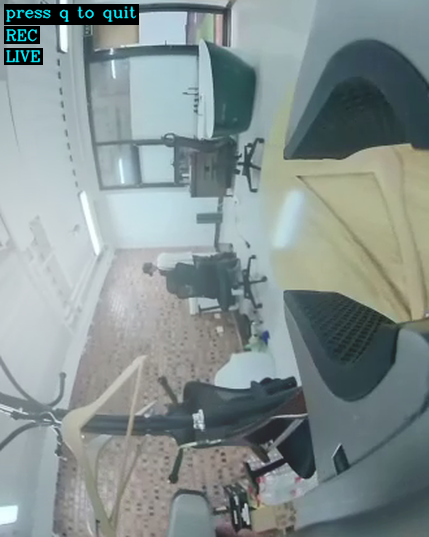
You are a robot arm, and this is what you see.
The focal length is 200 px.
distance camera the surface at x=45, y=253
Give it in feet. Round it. 10
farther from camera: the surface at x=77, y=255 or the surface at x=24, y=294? surface at x=77, y=255
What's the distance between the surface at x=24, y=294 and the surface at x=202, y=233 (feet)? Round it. 16
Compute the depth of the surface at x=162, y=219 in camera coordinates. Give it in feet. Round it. 18
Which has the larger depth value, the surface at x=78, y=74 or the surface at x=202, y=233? surface at x=202, y=233
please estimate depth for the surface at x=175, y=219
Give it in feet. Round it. 19
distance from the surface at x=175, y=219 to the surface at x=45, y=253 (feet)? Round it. 12
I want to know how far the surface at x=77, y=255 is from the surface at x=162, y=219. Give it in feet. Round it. 9
